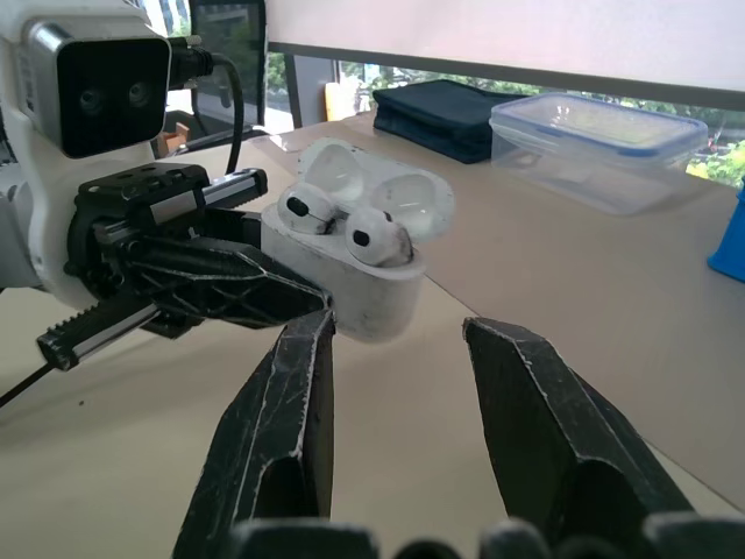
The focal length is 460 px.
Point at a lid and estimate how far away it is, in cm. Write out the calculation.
Location: (624, 131)
Opposite edges: (497, 105), (700, 146)
Apparent span = √((700 − 497)² + (146 − 105)²) = 207 px
Real span ≈ 22.3 cm
Distance = focal length × real span ÷ apparent span = 460 × 22.3 ÷ 207 = 49.6 cm
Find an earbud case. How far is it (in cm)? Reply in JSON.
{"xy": [374, 299], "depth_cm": 12.3}
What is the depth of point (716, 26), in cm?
63.8
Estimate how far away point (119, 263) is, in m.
0.148
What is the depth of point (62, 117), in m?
0.135
